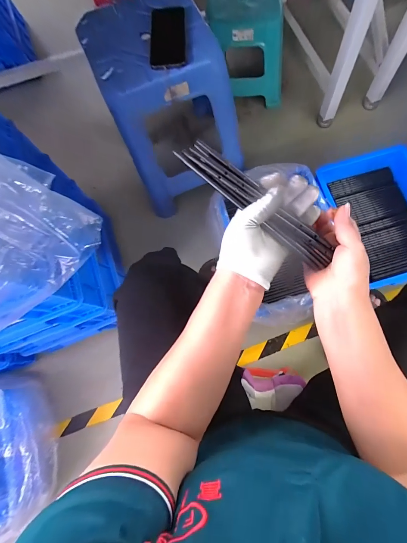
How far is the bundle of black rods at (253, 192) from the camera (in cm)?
32.8
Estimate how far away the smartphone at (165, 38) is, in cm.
54.7
